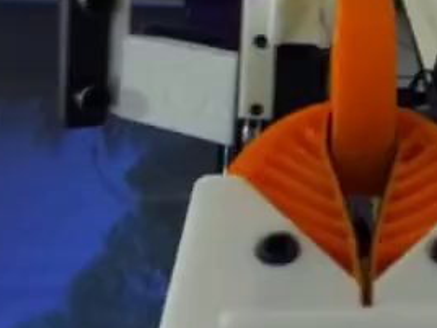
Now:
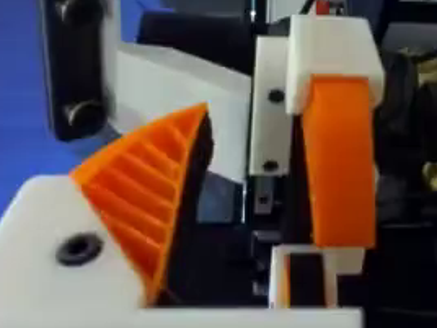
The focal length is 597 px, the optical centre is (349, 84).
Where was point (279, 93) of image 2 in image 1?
[263, 37]
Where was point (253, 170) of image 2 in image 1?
[242, 114]
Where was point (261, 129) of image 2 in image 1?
[248, 74]
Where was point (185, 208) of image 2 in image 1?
on the gripper
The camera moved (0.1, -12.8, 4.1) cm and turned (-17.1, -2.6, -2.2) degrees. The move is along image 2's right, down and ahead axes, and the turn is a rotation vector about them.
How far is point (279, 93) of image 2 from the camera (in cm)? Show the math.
In image 1: (263, 37)
Lens distortion: small
Corrected for the turn = (263, 37) rotated by (17.1, 2.6, 2.2) degrees = (291, -155)
Parallax in y = -155 - 93 = -248 px
Pixels from centre = -155 - 84 = -239 px
Depth = (focal length * move down - pixels from centre * move ahead) / parallax = (597 * (-12.8) - (-239) * 4.1) / (-248) = (-7641.6 - (-979.9)) / (-248) = -6661.7 / (-248) = 26.9 cm
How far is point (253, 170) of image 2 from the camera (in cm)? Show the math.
In image 1: (242, 114)
Lens distortion: small
Corrected for the turn = (242, 114) rotated by (17.1, 2.6, 2.2) degrees = (269, -71)
Parallax in y = -71 - 170 = -241 px
Pixels from centre = -71 - 84 = -155 px
Depth = (focal length * move down - pixels from centre * move ahead) / parallax = (597 * (-12.8) - (-155) * 4.1) / (-241) = (-7641.6 - (-635.5)) / (-241) = -7006.1 / (-241) = 29.1 cm
